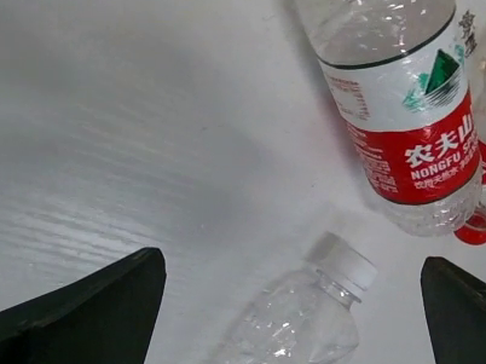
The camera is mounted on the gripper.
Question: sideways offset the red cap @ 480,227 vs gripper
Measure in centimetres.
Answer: right by 13.2

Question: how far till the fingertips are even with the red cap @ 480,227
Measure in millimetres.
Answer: 133

